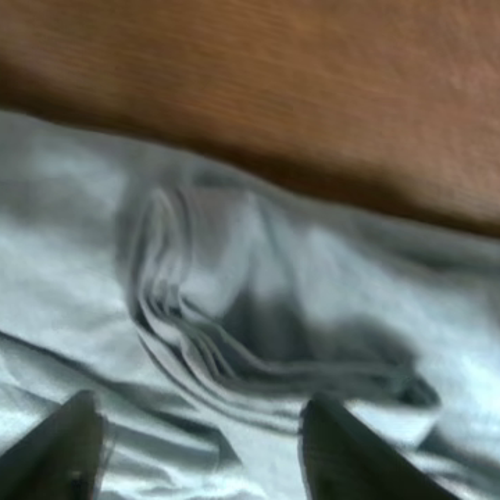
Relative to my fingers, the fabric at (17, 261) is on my left.
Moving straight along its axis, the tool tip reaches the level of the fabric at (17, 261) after 4.8 centimetres.
